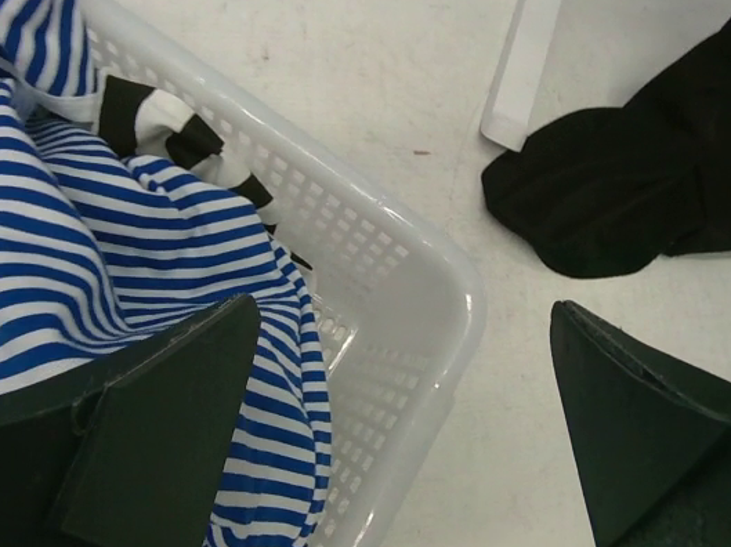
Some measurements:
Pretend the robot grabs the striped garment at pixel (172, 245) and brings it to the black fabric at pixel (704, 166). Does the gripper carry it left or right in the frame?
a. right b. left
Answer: a. right
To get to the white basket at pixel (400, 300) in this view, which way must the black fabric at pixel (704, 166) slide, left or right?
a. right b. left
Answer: b. left
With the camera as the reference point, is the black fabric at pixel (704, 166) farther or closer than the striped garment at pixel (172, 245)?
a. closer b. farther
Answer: b. farther
